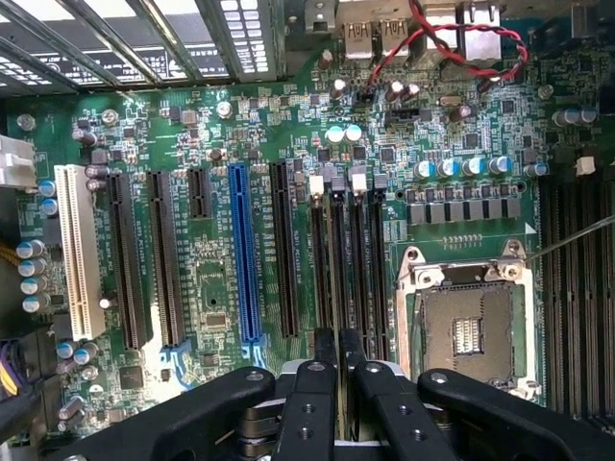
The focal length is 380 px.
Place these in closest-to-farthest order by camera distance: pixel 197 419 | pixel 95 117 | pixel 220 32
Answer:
1. pixel 197 419
2. pixel 220 32
3. pixel 95 117

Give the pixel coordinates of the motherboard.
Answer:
(210, 279)

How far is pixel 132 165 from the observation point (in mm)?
196

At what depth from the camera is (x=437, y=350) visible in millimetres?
206

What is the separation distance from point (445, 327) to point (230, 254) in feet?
0.404

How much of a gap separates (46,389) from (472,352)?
8.80 inches

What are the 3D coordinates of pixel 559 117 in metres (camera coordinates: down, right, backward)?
(-0.063, 0.135, -0.199)

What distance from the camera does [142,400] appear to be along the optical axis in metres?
0.203

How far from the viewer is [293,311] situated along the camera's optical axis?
0.199 metres

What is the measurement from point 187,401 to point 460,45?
182mm

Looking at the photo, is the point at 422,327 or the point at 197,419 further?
the point at 422,327

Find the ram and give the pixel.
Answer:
[334, 279]

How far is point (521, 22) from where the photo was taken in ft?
0.621

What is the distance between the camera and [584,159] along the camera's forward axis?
0.613 feet

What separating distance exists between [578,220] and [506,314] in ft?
0.213

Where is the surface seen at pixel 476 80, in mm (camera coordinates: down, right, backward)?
(-83, 91, -200)

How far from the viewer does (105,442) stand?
7.4 centimetres

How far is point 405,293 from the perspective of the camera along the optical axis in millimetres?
204

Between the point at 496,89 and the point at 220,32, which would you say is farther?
the point at 496,89
